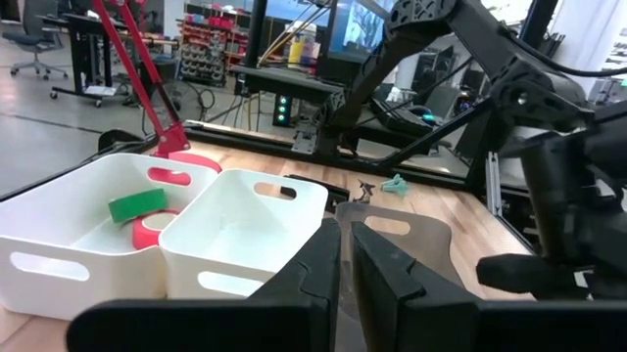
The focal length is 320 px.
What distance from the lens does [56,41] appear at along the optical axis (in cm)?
389.3

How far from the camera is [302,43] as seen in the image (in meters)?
1.518

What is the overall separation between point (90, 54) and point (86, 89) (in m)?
0.391

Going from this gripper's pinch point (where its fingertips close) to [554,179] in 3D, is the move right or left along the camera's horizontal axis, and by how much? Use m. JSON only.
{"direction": "right", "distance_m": 0.211}

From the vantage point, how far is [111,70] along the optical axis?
12.056 feet

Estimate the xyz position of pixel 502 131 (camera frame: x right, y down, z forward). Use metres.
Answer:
(0.445, -0.114, 0.754)

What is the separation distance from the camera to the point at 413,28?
0.480 metres

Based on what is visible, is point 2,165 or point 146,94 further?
point 2,165

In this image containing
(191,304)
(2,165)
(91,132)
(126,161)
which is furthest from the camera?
(91,132)

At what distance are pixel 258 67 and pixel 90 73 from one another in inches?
131.57

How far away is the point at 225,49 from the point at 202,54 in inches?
11.13

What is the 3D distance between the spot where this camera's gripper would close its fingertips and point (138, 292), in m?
0.232

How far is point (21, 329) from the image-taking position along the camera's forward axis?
0.257 meters

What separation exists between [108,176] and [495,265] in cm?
43.9

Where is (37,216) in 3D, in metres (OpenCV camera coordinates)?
(-0.261, 0.035, 0.294)

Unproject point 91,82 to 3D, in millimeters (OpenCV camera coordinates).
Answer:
(-2592, -1116, 3618)

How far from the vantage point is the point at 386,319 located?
0.068m

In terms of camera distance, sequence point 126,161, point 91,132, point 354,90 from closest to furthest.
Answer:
point 126,161, point 354,90, point 91,132

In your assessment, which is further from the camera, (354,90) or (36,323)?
(354,90)

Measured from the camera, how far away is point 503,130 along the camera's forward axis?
0.754 meters

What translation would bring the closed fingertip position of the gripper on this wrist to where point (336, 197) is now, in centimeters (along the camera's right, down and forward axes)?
(2.7, 1.4, 48.1)

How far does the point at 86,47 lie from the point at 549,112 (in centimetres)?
441.6

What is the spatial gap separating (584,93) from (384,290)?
1.134ft

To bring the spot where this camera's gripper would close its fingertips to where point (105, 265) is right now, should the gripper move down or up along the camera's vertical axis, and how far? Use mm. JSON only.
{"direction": "down", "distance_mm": 47}

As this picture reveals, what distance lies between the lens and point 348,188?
0.679 meters

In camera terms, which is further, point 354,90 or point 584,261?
point 354,90

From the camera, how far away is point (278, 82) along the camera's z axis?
1.159 meters
